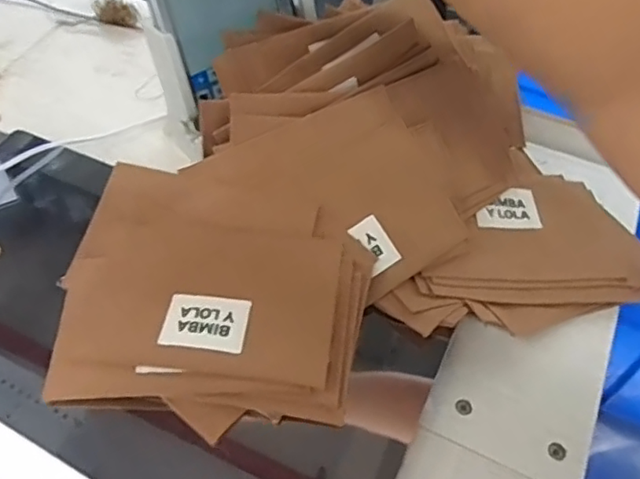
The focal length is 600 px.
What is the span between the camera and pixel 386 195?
0.469 metres

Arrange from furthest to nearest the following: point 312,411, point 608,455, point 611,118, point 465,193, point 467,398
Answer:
point 608,455 → point 465,193 → point 467,398 → point 312,411 → point 611,118

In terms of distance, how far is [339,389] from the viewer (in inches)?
16.12

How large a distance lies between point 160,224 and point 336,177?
13.9 cm

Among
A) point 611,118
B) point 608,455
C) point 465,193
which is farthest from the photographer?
point 608,455

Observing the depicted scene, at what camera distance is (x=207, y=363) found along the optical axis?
1.355ft

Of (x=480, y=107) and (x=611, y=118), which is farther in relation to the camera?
(x=480, y=107)

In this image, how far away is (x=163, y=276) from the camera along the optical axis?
0.442 metres

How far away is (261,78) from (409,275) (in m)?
0.211

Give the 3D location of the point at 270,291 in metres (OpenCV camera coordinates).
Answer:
(-0.036, 0.038, 0.437)

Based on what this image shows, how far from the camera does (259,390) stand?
407 mm

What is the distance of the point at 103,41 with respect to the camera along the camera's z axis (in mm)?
714

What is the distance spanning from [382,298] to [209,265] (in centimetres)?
13.2

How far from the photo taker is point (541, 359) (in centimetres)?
46.2

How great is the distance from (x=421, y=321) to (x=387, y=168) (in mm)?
121

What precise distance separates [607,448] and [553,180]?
0.326m

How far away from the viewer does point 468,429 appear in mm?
426

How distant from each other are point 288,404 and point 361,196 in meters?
0.166

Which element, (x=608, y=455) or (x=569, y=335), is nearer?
(x=569, y=335)

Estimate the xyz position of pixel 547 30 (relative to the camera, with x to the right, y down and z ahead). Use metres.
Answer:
(0.108, -0.099, 0.286)

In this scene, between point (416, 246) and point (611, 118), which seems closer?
point (611, 118)

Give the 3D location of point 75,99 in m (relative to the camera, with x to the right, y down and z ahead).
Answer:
(-0.266, -0.153, 0.656)

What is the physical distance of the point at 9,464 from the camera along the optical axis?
38.2 centimetres
